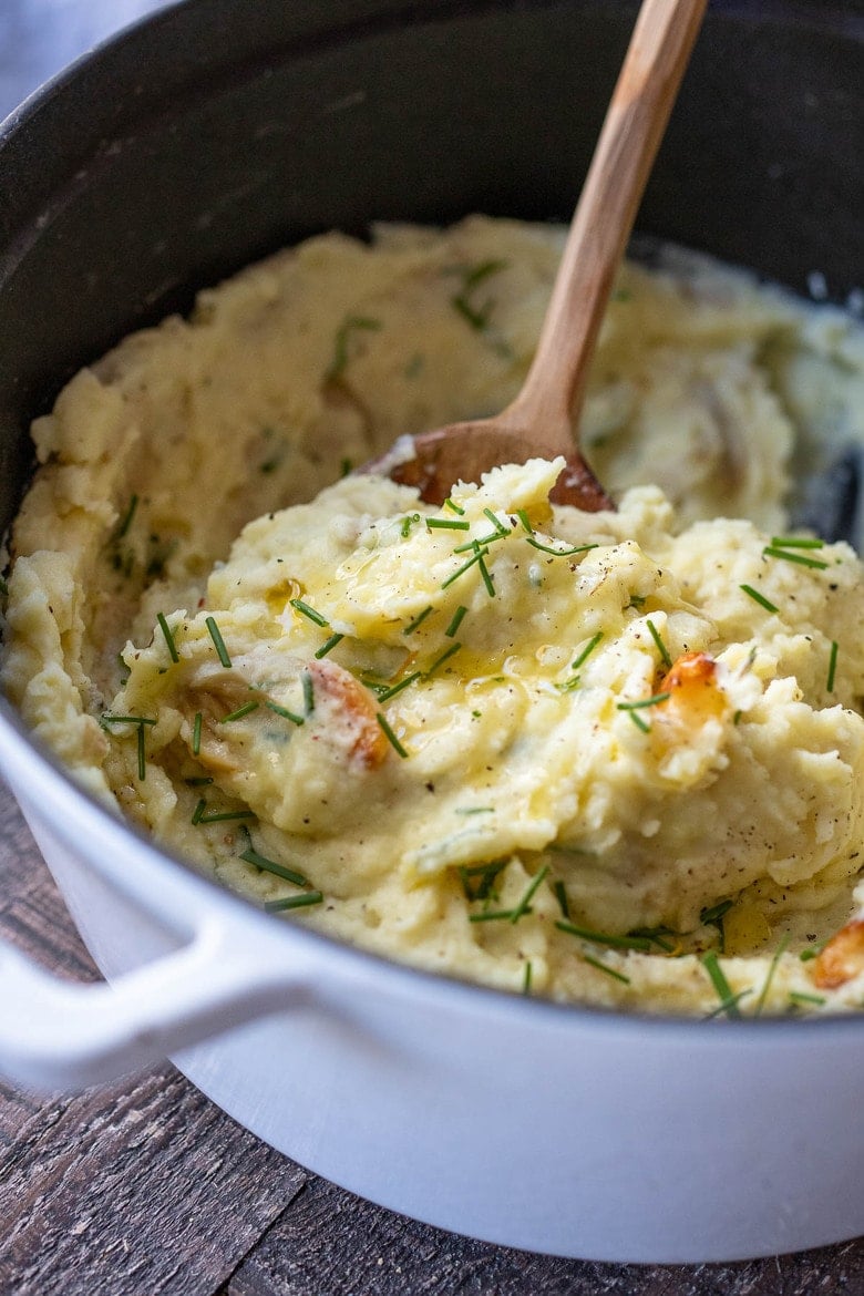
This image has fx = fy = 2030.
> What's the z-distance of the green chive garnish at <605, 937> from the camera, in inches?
Looking through the camera, the green chive garnish at <605, 937> is about 16.7 in away.
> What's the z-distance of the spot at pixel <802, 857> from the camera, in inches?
Looking through the camera, the spot at pixel <802, 857> is about 17.7 in away.
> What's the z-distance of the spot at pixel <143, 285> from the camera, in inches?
Looking through the camera, the spot at pixel <143, 285> is about 22.3 in away.
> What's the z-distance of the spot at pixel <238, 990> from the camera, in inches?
Looking through the camera, the spot at pixel <238, 990> is about 14.4 in away.
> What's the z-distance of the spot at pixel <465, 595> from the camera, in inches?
Looking through the camera, the spot at pixel <465, 595> is about 18.3 in away.
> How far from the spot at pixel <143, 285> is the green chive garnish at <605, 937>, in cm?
Taking depth into account, the green chive garnish at <605, 937> and the spot at pixel <143, 285> are 24.6 cm apart.
